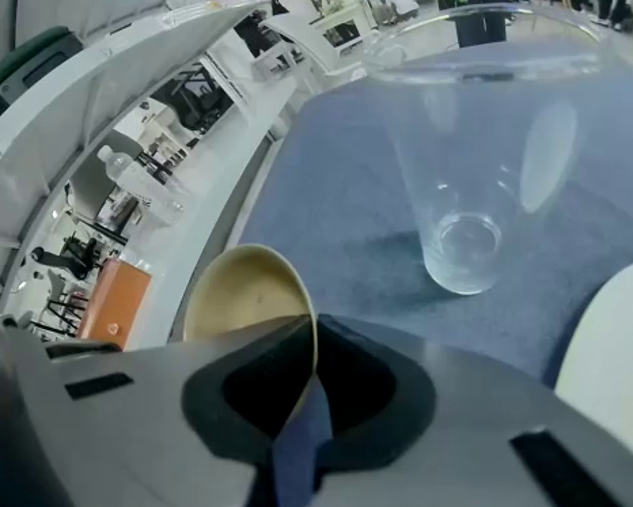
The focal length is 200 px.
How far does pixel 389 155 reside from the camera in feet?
0.611

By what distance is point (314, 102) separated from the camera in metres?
0.332

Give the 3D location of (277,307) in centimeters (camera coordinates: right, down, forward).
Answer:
(-2.9, 4.2, 15.5)

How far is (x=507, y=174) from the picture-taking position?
11.7 centimetres

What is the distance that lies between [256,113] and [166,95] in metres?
1.310

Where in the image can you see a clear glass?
(472,186)

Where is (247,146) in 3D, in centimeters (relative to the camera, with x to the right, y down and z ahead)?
(-19.2, -29.0, 49.6)

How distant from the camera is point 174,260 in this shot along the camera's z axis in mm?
342

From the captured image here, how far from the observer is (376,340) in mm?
84

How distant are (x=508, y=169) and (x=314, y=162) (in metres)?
0.209

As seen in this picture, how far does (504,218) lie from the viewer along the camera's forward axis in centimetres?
11.1

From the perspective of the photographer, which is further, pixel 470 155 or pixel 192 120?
pixel 192 120

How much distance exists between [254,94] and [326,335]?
1269 mm

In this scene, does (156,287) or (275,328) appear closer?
(275,328)

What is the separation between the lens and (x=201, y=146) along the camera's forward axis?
78.6 cm

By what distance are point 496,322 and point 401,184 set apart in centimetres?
12.9

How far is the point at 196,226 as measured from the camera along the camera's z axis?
38.0cm

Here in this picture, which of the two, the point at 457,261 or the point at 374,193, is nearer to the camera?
the point at 457,261
